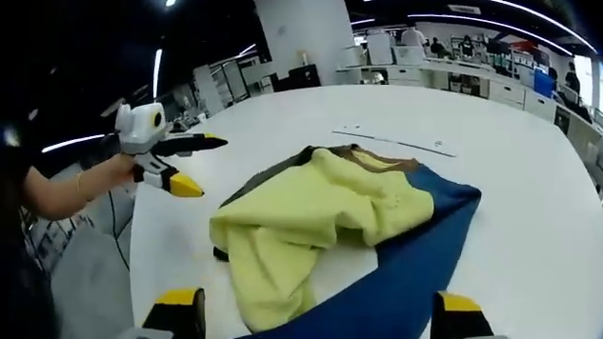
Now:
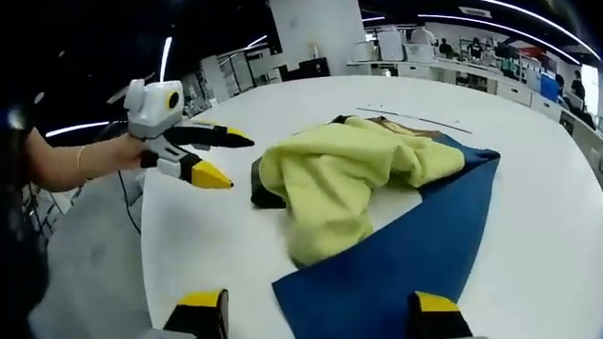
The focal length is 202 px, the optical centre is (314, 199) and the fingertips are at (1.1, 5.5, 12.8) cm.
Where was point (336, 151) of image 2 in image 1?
[274, 222]
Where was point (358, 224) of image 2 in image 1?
[290, 303]
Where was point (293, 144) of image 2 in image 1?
[235, 213]
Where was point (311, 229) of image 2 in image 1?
[247, 305]
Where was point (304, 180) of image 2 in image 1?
[244, 252]
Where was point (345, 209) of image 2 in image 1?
[274, 290]
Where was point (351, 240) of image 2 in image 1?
[282, 317]
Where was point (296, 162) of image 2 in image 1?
[238, 232]
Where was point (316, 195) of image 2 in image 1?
[253, 270]
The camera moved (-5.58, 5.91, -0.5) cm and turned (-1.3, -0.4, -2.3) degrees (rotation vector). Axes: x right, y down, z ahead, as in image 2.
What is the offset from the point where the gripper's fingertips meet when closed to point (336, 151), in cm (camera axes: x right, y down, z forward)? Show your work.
In image 1: (274, 222)
Lens distortion: small
Corrected for the turn = (274, 222) rotated by (1.3, 0.4, 2.3) degrees = (275, 216)
Parallax in y = 216 - 151 = 65 px
Pixels from centre = 216 - 199 = 17 px
Depth = (focal length * move down - pixels from centre * move ahead) / parallax = (202 * 5.91 - 17 * (-0.5)) / 65 = (1193.82 - (-8.5)) / 65 = 1202.32 / 65 = 18.5 cm
Right of the camera = (x - centre x) * depth / focal length = (336 - 314) * 18.5 / 202 = 2.0 cm
Down from the camera = (y - centre y) * depth / focal length = (151 - 199) * 18.5 / 202 = -4.4 cm
From the fingertips = (right, down, depth) - fingertips = (2.0, -4.4, 18.5) - (1.1, 5.5, 12.8) = (0.9, -9.9, 5.7) cm
Would closing now pinch that exact spot? no
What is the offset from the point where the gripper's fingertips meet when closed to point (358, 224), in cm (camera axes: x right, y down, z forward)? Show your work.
In image 1: (290, 303)
Lens distortion: too large to triangulate
Estimated depth: about 15.0 cm
Right of the camera = (x - centre x) * depth / focal length = (358 - 314) * 15.0 / 202 = 3.3 cm
Down from the camera = (y - centre y) * depth / focal length = (224 - 199) * 15.0 / 202 = 1.9 cm
From the fingertips = (right, down, depth) - fingertips = (3.3, 1.9, 15.0) - (1.1, 5.5, 12.8) = (2.2, -3.6, 2.2) cm
Would closing now pinch that exact spot? no
